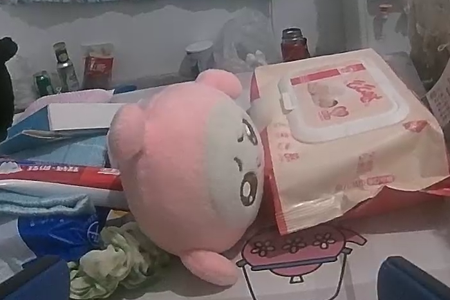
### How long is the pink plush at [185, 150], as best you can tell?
114 mm.

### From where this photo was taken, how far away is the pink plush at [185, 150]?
240 mm.

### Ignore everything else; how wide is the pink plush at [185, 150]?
78 mm.

